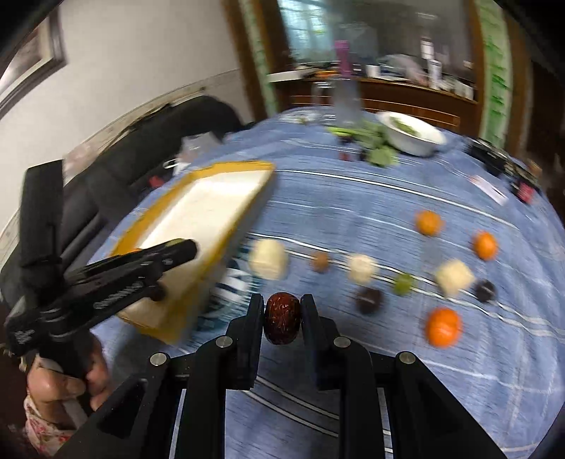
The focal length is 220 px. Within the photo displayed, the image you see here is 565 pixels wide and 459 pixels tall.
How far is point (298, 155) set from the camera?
40.0 cm

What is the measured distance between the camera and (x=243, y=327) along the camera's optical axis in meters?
0.08

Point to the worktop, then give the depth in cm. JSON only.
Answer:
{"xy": [353, 198], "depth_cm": 29.4}

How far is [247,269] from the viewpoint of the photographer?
24.4 cm

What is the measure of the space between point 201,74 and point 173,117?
515 millimetres

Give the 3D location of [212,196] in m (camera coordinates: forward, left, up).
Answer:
(0.370, 0.119, 0.085)

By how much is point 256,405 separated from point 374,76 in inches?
53.10

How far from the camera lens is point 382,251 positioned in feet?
0.74

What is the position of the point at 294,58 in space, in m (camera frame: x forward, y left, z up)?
(1.068, -0.106, 1.252)

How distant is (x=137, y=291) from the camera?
0.10m

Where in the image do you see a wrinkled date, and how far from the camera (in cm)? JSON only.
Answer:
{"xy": [283, 318], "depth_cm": 10.1}

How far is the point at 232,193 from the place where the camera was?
36.2cm

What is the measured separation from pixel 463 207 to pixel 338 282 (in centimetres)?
23.7

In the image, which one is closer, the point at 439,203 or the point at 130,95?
the point at 439,203

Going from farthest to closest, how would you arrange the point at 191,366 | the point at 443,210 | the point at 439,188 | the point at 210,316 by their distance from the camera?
the point at 439,188 → the point at 443,210 → the point at 210,316 → the point at 191,366

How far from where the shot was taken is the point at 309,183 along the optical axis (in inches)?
13.22

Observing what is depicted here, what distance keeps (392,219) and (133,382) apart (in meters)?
0.29

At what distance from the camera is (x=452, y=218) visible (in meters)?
0.23

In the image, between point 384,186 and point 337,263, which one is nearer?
point 337,263
